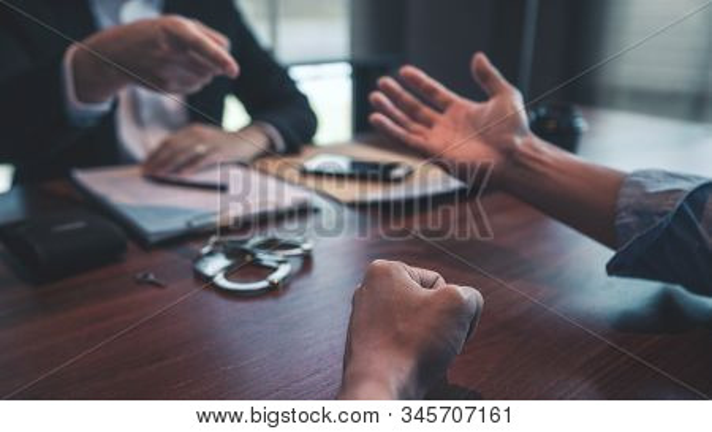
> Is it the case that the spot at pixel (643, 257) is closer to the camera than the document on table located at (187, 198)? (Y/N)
Y
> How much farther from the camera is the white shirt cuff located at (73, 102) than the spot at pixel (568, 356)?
421mm
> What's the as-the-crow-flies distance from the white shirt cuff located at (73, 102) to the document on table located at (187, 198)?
251mm
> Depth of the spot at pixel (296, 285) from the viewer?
836mm
